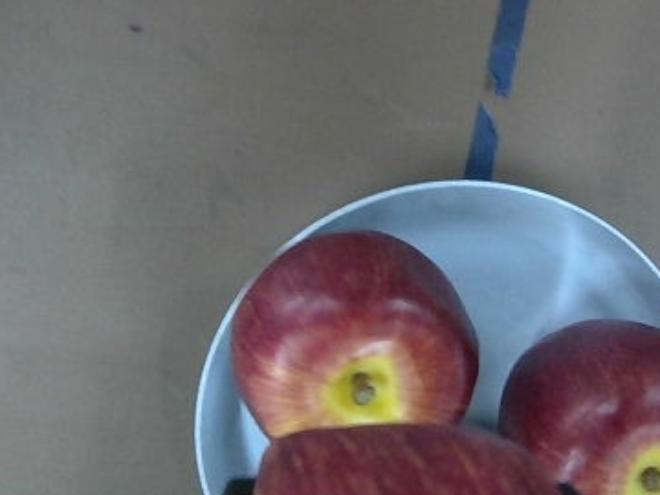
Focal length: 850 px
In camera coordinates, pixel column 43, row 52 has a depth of 29.2 cm.
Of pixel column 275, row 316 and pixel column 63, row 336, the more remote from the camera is pixel column 63, row 336.
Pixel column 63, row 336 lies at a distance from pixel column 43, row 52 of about 10.3 cm.
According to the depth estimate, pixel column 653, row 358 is 26.3 cm from the camera.
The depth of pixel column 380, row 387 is 24.7 cm.
